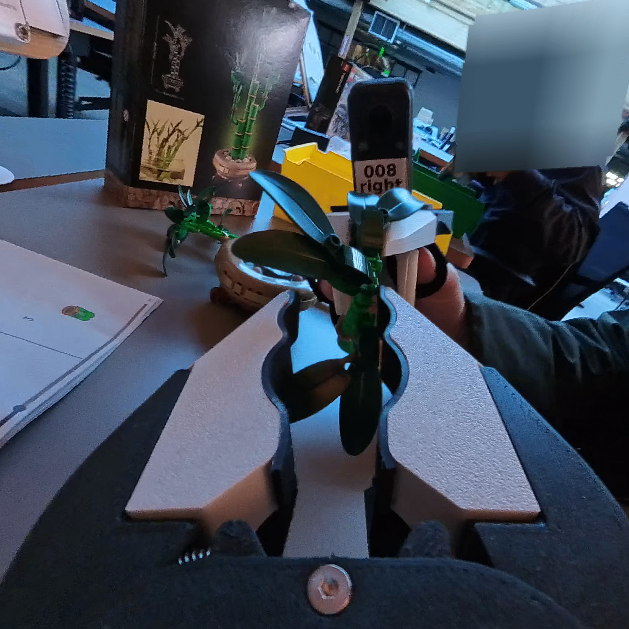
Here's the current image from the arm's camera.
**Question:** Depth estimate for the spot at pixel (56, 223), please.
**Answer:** 38.4cm.

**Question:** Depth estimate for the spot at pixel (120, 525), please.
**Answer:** 6.3cm.

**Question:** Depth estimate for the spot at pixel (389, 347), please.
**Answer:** 10.1cm.

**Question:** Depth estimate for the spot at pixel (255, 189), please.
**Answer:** 56.3cm.

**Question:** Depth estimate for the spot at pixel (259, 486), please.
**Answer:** 6.9cm.

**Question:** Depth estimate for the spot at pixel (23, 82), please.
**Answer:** 289.1cm.

